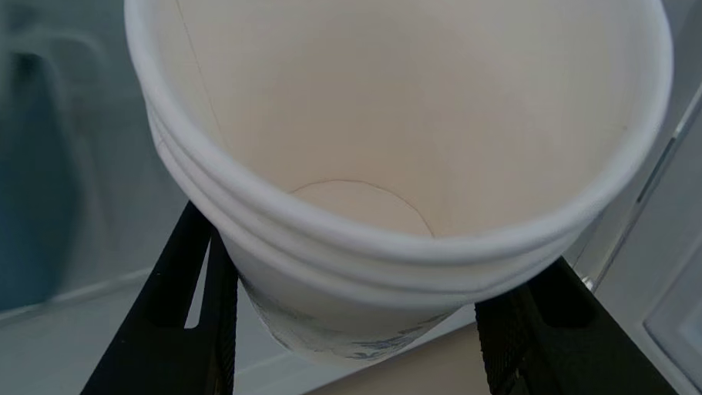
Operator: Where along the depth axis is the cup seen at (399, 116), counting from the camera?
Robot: Around 0.149 meters.
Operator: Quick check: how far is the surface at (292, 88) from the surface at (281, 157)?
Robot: It comes to 0.024 meters.
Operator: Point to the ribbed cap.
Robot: The camera can't see the ribbed cap from here.
